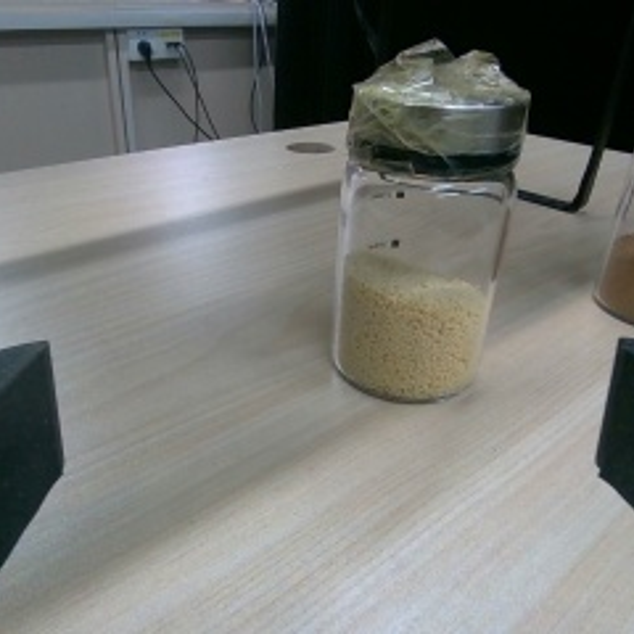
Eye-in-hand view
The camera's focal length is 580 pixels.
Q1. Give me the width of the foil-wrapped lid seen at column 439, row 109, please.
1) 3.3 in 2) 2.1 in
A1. 2

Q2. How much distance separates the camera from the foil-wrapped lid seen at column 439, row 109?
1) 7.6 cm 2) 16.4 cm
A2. 2

